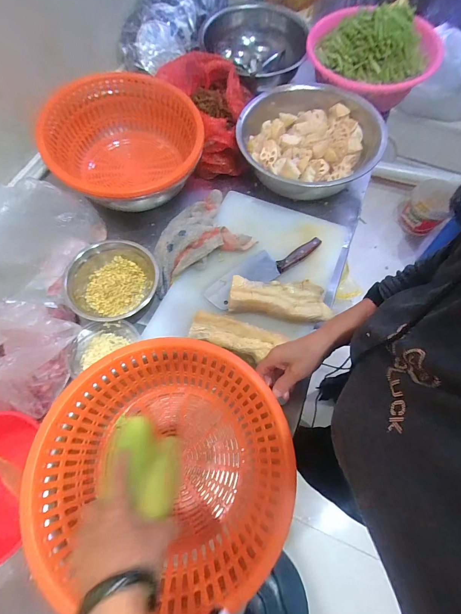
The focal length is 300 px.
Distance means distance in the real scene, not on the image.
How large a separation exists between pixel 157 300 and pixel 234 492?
413 mm

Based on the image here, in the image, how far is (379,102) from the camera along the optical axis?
0.804m

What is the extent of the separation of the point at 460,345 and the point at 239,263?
516 mm

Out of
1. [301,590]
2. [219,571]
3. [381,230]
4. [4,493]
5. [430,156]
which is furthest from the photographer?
[381,230]

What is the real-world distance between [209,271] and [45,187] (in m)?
0.350

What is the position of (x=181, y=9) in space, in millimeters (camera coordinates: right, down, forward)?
(-142, -870, 876)

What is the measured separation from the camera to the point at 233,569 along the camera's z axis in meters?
0.403

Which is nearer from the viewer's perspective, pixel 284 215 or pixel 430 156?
pixel 284 215

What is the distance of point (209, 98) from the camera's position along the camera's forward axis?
805mm

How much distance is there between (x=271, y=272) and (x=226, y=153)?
0.362 m

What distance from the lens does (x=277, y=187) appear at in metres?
0.804

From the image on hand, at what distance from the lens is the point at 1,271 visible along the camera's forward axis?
2.217 feet

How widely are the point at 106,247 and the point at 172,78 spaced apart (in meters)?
0.527

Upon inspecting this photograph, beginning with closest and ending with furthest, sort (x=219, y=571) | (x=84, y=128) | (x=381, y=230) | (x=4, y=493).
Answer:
(x=219, y=571)
(x=4, y=493)
(x=84, y=128)
(x=381, y=230)

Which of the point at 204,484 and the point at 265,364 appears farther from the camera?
the point at 204,484

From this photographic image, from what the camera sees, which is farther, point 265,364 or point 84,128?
point 84,128

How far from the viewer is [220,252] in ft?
2.304

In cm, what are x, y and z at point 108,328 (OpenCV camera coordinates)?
(-25.0, 4.5, 61.2)

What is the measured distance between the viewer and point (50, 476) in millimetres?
428

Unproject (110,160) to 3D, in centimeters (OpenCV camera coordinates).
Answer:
(-33.7, -41.2, 84.4)

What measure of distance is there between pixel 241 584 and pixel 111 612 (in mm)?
198

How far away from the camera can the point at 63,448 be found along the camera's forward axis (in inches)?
17.75

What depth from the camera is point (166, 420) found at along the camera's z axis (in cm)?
56.3
